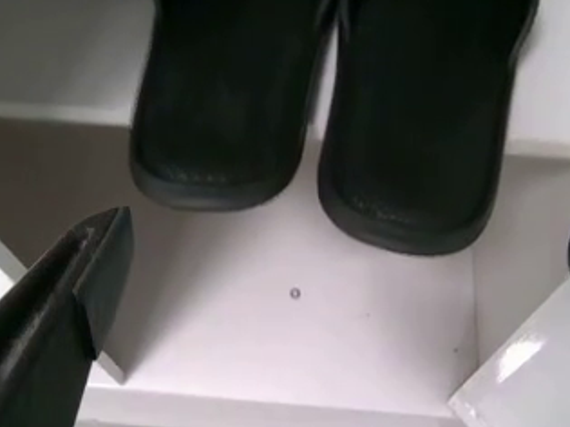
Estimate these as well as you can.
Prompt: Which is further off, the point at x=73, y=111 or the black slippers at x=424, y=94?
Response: point at x=73, y=111

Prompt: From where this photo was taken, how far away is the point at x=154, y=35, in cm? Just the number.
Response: 26.2

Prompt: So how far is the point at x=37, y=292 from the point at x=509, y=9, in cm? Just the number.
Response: 21.2

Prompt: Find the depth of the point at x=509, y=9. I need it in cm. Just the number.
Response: 23.6

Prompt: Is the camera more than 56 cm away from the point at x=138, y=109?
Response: No

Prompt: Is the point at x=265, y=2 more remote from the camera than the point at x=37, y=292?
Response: Yes

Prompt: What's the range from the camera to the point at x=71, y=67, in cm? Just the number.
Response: 28.5

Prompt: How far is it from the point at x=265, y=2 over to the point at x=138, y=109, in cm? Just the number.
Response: 7.0

